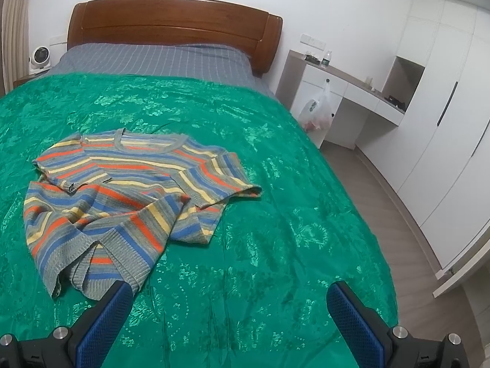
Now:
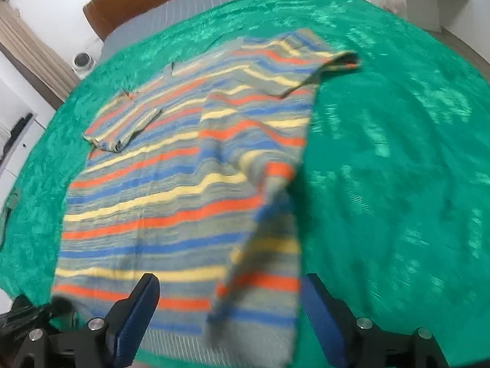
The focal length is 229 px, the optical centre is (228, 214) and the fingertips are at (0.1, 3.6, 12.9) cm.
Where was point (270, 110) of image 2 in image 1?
[190, 217]
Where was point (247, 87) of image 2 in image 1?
[179, 190]
